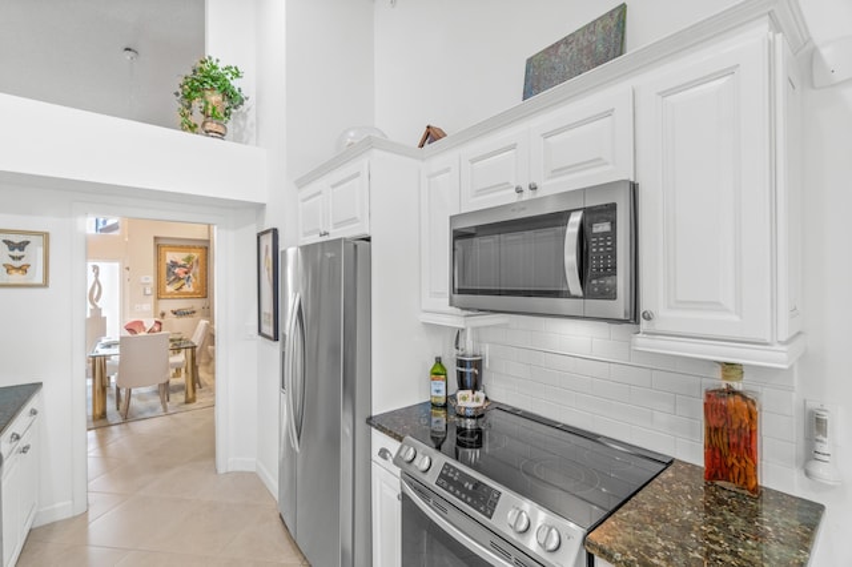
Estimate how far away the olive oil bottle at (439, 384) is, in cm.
202.1
